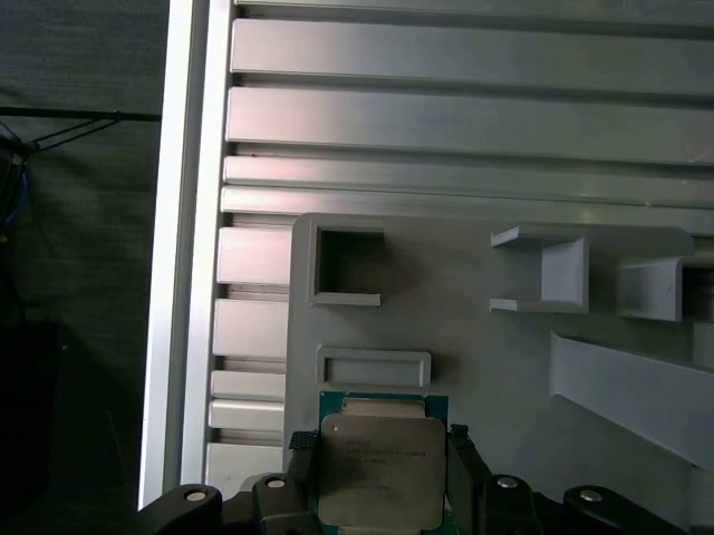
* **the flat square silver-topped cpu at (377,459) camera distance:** 14.4 cm.
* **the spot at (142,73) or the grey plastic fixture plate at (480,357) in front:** The grey plastic fixture plate at (480,357).
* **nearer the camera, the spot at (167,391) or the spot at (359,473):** The spot at (359,473).
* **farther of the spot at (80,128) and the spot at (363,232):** The spot at (80,128).
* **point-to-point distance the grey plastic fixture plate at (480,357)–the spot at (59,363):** 119.1 cm.
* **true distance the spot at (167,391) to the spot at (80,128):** 105.9 cm.
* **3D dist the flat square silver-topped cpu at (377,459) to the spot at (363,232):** 10.5 cm.
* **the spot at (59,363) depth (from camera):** 109.6 cm.
